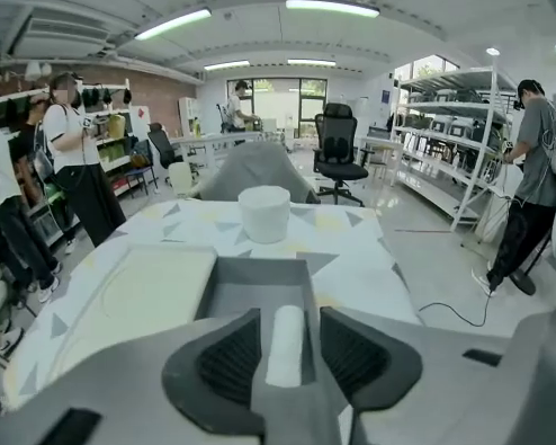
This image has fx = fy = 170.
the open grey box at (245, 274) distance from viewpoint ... 23 centimetres
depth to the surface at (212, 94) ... 458 centimetres
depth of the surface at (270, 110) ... 491 centimetres
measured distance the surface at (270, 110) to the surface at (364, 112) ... 313 centimetres
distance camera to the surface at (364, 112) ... 477 centimetres
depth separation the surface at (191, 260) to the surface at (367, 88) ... 419 centimetres
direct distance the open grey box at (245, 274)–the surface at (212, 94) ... 639 centimetres
